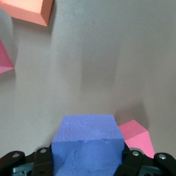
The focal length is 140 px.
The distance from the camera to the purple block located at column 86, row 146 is 11 centimetres.
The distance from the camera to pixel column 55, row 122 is 28 centimetres.
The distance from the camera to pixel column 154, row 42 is 28 centimetres.
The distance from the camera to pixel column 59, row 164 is 11 centimetres.
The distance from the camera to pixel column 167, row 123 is 30 centimetres.
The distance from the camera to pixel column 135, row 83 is 29 centimetres.
